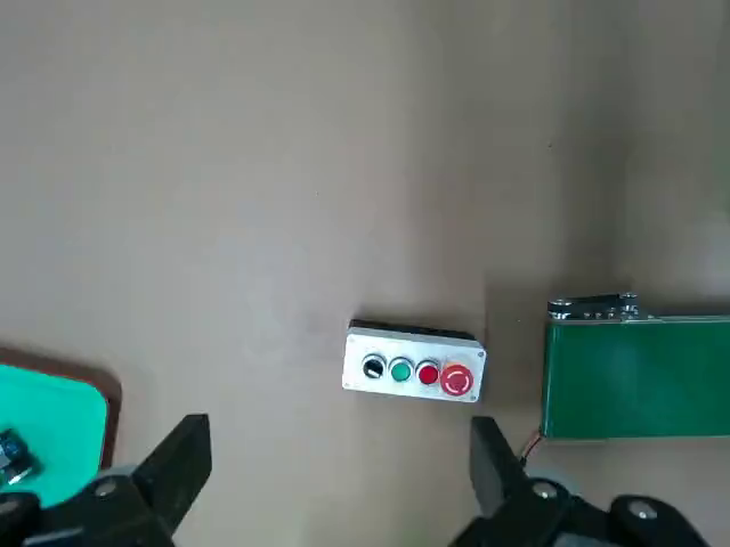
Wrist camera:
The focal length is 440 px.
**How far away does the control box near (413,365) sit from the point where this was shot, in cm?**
53.5 cm.

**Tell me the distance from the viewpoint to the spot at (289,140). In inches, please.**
21.8 in.

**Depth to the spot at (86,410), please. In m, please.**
0.601 m.

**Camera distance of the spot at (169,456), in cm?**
11.4 cm.

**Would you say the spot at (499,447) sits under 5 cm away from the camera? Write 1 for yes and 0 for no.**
0

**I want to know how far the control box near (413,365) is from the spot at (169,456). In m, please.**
0.438 m.

